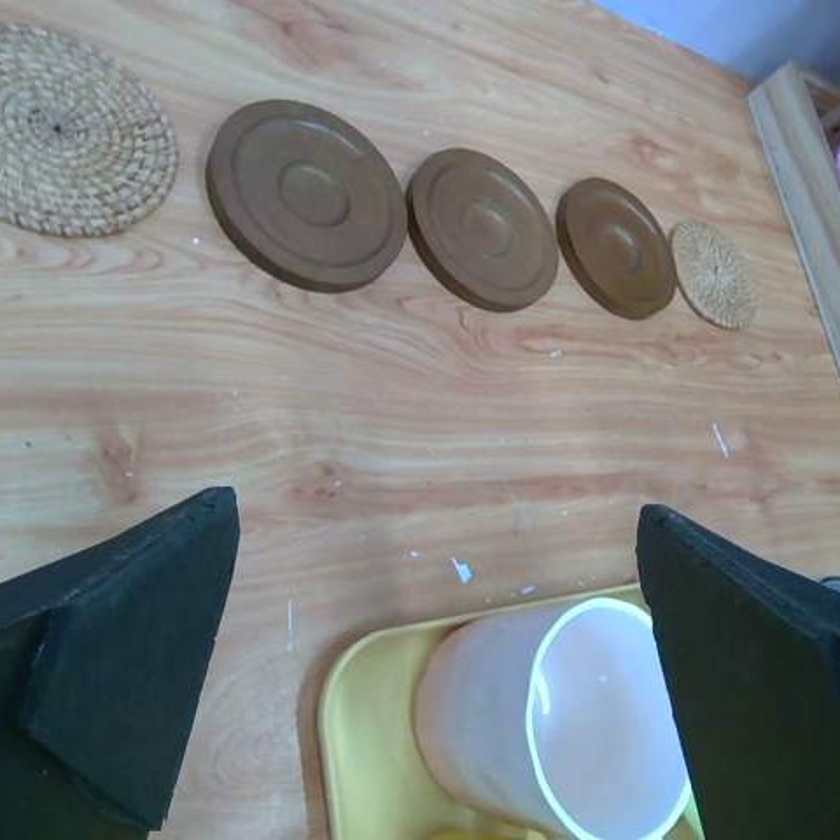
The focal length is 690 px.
1. Fingertips to the pale pink cup: how far? Reply in plain English.
Approximately 8.3 inches.
2. Exercise: find the lateral displacement from the fingertips to the woven tan round coaster near x=44, y=132. Reply in plain English.
It comes to 7.0 inches to the left.
